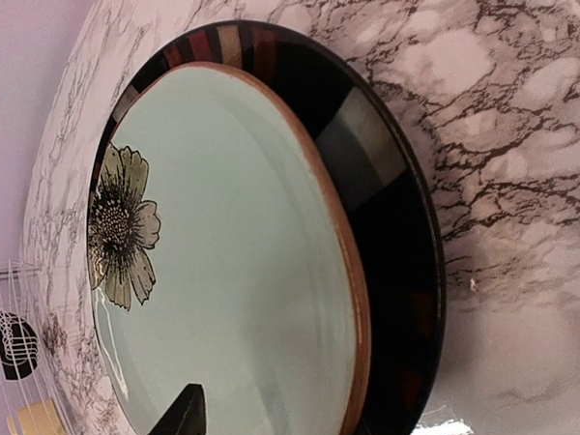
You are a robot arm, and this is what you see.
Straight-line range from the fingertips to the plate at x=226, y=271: 6 centimetres.
